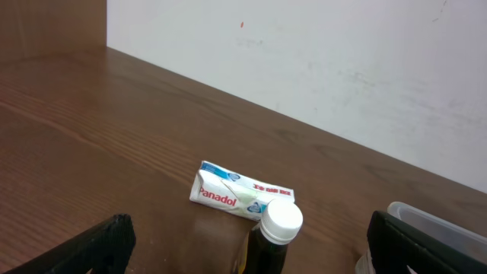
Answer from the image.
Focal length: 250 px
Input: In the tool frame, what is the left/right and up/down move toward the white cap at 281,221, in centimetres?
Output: right by 2.8 cm / down by 6.4 cm
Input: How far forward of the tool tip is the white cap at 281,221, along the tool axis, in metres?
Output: around 0.066 m
